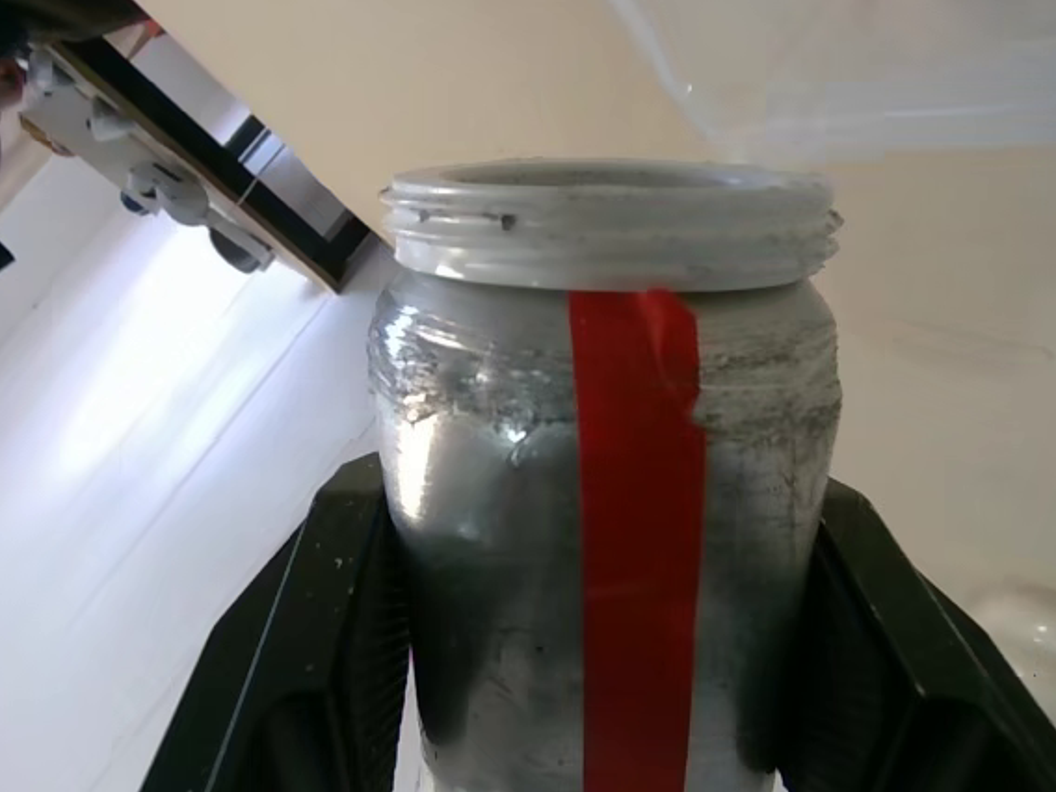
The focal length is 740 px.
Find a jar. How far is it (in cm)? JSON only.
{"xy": [501, 242], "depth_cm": 6.1}
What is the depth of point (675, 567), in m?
0.06
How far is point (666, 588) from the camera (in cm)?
6.3
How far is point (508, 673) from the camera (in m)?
0.07
